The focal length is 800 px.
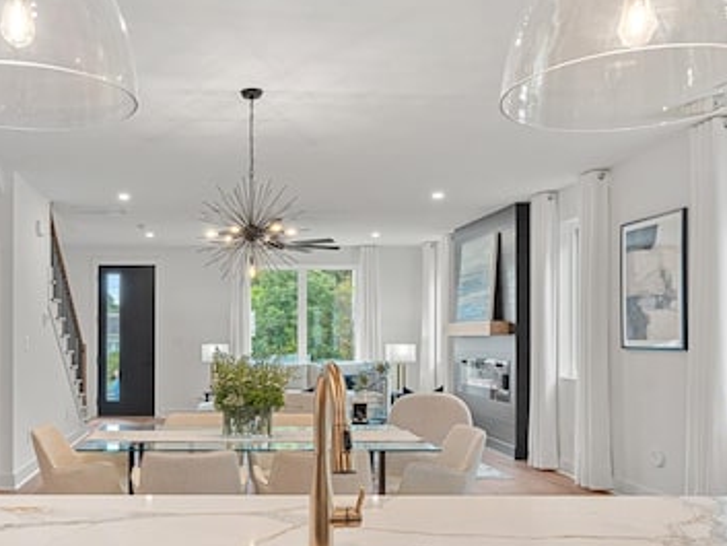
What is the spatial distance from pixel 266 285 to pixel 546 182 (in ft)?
19.4

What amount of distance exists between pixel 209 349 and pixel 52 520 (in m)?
9.62

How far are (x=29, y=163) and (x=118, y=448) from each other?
2.96 metres

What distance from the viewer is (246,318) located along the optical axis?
11707mm

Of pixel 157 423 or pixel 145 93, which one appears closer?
pixel 145 93

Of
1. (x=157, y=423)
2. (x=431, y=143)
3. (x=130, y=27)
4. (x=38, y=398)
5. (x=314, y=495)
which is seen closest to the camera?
(x=314, y=495)

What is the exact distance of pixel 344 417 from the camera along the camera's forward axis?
1332 mm

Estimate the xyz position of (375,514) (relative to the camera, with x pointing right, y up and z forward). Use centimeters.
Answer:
(3, -50, 163)

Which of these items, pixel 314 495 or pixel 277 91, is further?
pixel 277 91

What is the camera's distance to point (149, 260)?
461 inches

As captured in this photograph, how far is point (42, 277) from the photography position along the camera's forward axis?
726 centimetres

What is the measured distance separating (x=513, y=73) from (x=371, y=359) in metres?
10.5

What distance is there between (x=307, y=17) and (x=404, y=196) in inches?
176

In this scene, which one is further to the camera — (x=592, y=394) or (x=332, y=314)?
(x=332, y=314)

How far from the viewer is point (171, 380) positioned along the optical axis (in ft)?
38.1

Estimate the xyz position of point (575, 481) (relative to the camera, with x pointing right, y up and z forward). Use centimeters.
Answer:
(175, -172, 657)

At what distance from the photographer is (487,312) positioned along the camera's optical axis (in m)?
8.64

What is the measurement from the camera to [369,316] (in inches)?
465

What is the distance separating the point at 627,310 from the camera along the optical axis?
5931 mm

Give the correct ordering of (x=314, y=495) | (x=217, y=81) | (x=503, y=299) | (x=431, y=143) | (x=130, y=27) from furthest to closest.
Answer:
(x=503, y=299) → (x=431, y=143) → (x=217, y=81) → (x=130, y=27) → (x=314, y=495)

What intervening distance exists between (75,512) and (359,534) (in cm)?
61

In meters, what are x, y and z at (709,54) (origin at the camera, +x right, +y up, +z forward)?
(0.64, 0.41, 1.51)

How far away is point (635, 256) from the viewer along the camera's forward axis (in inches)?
228
